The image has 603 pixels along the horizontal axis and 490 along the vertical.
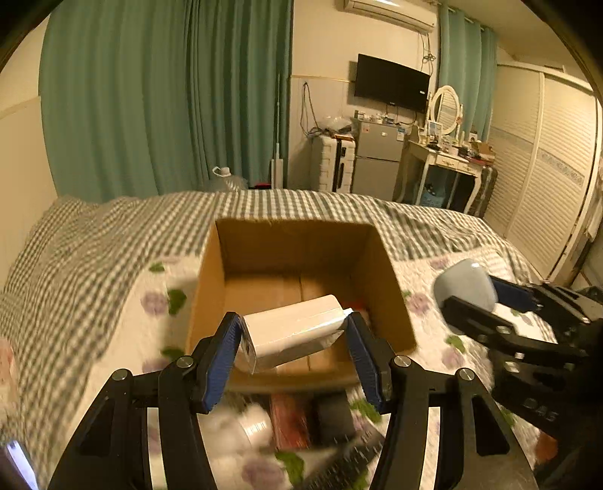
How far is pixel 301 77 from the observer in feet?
5.156

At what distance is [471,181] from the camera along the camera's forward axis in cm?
173.0

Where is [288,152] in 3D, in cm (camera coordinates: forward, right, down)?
(203.2, -3.0, -99.4)

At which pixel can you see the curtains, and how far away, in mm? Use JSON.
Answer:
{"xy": [166, 94], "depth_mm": 1224}

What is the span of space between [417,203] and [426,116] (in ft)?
2.920

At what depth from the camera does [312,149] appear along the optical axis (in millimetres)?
1888

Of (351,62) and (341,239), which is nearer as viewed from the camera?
(341,239)

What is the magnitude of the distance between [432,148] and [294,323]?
6.872ft

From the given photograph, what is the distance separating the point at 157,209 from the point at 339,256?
432 millimetres

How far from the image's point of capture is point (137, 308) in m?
0.280

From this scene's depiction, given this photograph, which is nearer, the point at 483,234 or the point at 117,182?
the point at 483,234

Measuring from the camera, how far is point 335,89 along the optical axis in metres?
1.622

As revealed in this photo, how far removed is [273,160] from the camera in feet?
6.851

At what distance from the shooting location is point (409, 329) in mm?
211

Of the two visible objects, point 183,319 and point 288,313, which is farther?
point 183,319

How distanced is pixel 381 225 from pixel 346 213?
0.272 feet

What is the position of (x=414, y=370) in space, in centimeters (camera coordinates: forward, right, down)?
(6.7, 4.4, 4.0)

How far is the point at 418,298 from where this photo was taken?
35.4 cm
